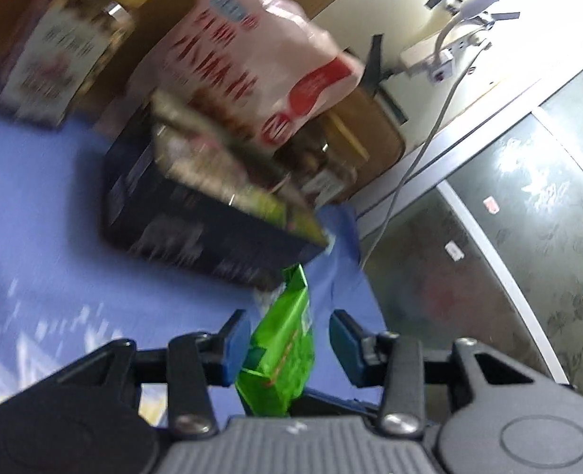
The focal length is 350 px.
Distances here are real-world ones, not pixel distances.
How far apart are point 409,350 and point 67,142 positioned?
1.012 ft

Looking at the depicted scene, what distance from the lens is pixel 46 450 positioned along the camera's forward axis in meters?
0.044

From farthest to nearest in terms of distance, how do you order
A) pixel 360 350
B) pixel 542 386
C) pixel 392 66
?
pixel 392 66
pixel 360 350
pixel 542 386

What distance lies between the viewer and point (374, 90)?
1.615 feet

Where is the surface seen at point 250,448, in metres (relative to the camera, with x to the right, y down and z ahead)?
(-0.007, 0.037, 0.053)

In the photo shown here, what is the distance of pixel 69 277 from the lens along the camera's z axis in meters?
0.184

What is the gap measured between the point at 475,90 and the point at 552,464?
72.2 cm

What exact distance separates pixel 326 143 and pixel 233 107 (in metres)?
0.146

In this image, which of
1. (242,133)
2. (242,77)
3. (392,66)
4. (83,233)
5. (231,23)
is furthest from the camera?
(392,66)

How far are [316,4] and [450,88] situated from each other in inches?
13.17

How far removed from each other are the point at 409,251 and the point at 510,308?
229mm

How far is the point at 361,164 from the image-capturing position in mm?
465

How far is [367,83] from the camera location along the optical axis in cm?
47.7

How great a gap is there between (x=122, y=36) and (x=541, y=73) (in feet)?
2.441

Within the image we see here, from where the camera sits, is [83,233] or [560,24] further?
[560,24]

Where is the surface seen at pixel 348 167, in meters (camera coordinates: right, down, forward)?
(0.076, -0.093, 0.455)

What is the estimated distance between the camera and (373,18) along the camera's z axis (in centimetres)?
38.9

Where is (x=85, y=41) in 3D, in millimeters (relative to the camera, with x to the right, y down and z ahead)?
(-156, -147, 202)

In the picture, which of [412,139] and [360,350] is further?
[412,139]

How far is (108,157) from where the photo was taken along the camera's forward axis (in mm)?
285

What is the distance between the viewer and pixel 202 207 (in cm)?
23.9

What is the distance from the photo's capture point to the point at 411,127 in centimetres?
61.1
